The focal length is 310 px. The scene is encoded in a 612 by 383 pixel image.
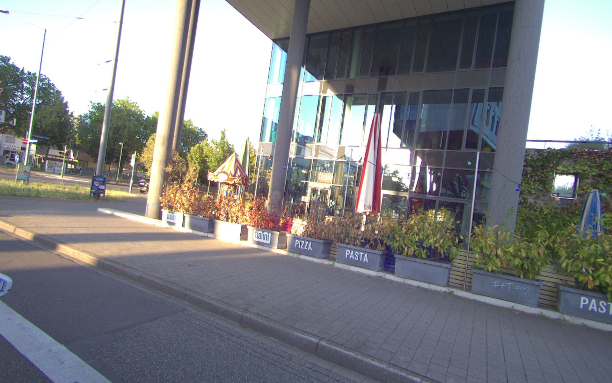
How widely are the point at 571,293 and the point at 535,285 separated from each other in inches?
18.4

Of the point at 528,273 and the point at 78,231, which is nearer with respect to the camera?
the point at 528,273

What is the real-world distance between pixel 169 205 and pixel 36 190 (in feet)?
36.7

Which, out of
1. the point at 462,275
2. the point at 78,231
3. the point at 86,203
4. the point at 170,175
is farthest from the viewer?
the point at 86,203

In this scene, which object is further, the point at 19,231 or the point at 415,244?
the point at 19,231

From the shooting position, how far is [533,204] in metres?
16.5

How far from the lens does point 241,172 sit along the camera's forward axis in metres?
12.0

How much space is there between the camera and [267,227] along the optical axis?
8311mm

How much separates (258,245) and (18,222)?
19.1 feet

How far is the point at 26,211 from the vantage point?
9.92 metres

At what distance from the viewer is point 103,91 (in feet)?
56.7

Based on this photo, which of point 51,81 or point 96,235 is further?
point 51,81

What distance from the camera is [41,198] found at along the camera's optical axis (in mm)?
14405

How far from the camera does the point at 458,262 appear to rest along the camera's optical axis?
6.19 meters

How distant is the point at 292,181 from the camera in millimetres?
17986

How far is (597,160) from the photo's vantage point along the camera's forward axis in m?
15.3

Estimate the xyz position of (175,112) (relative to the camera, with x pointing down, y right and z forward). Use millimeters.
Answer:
(-3113, -4889, 11692)

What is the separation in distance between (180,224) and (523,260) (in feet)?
28.5

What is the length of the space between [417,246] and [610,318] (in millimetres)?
2944

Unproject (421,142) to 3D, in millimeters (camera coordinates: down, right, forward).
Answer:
(-2617, 5387, 14883)

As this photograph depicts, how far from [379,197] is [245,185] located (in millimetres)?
4853

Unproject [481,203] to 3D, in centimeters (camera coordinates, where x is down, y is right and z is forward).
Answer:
(13, 733, 1323)

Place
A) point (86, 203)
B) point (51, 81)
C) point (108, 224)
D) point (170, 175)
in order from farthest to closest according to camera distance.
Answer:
1. point (51, 81)
2. point (86, 203)
3. point (170, 175)
4. point (108, 224)
